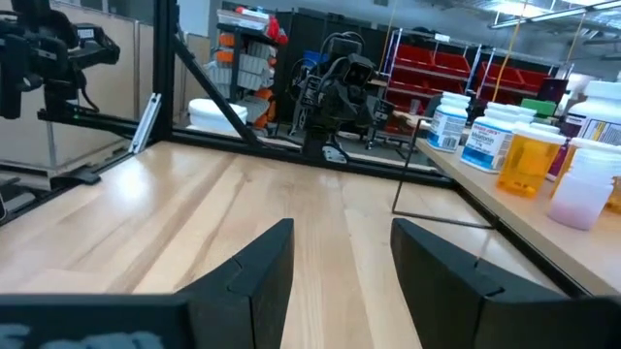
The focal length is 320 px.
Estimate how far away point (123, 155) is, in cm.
60.5
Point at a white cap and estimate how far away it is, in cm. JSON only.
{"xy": [525, 131], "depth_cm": 31.1}
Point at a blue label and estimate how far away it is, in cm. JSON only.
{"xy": [473, 155], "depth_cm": 40.0}
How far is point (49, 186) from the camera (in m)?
0.457
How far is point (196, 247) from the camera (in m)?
0.382
